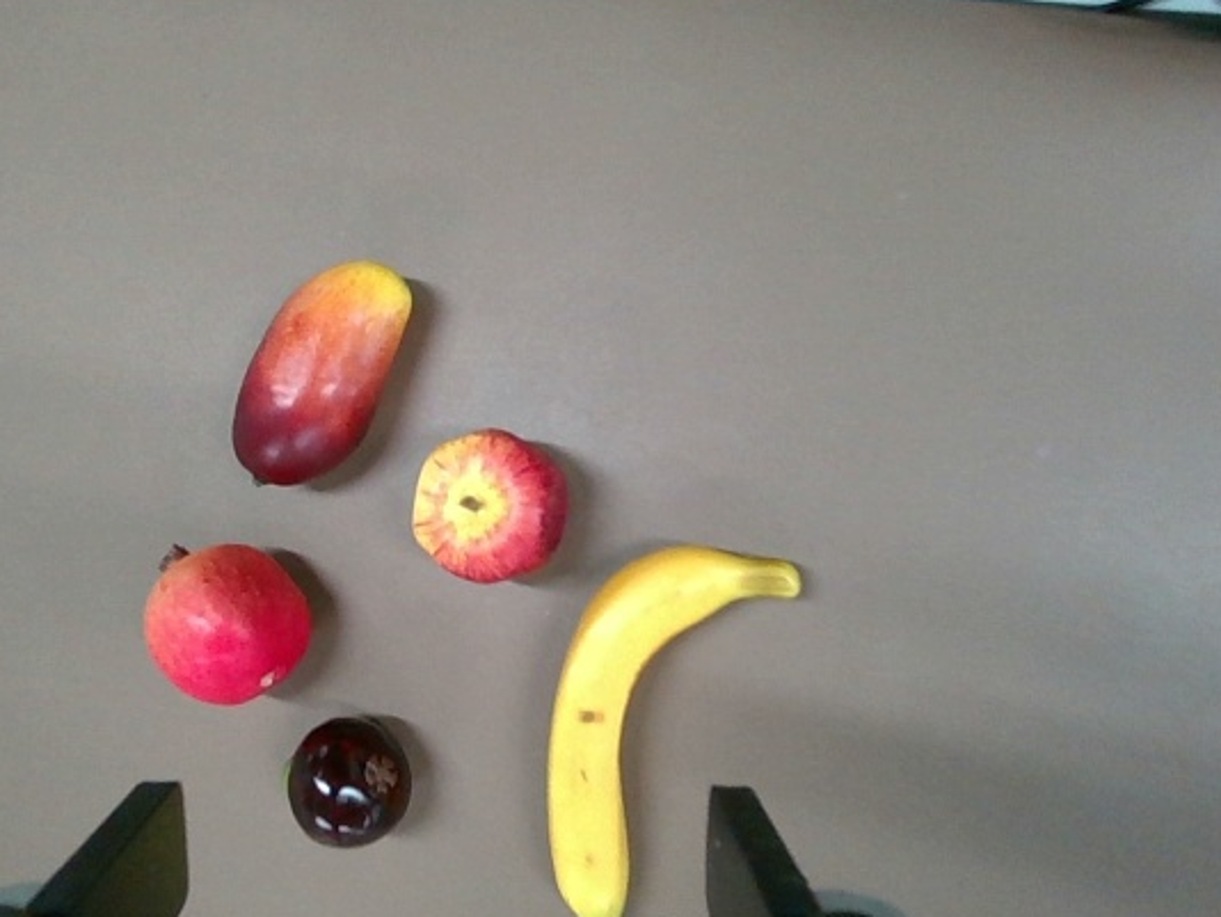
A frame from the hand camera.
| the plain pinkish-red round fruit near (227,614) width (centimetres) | 7.7 |
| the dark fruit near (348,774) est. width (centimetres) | 5.9 |
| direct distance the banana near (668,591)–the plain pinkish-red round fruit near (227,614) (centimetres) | 20.4 |
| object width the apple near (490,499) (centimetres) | 6.6 |
